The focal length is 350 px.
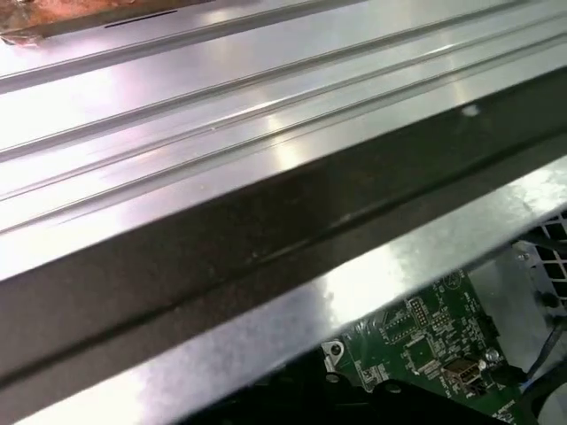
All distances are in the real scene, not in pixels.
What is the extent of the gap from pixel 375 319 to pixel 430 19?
21.3 cm

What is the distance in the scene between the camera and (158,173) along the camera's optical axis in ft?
0.651

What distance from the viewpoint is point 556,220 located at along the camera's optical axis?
0.218 metres

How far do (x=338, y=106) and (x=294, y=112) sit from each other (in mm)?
30

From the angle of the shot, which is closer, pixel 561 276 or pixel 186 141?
pixel 186 141

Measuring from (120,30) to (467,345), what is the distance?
28.2 cm

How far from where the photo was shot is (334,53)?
0.233m

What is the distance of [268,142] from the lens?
0.702 ft

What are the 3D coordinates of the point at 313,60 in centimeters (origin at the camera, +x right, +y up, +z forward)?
(2.0, 10.3, 23.0)

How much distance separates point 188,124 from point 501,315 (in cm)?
23.8

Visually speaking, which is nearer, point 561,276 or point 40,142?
point 40,142

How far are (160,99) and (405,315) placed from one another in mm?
191

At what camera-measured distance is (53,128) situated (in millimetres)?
190

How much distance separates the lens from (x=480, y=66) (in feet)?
0.821

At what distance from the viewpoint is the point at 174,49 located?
8.47 inches

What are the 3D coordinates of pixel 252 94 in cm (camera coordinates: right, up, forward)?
(-1.9, 7.7, 21.9)

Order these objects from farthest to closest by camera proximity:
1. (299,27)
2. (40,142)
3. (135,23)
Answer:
1. (299,27)
2. (135,23)
3. (40,142)

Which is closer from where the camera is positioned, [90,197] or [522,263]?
[90,197]

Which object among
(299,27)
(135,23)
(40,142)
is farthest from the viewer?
(299,27)

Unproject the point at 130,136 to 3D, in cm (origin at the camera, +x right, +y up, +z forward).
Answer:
(-8.7, 4.6, 19.9)

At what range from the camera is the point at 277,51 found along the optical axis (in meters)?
0.229

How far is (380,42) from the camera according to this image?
24.0 centimetres

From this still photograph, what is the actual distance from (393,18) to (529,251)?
7.41 inches
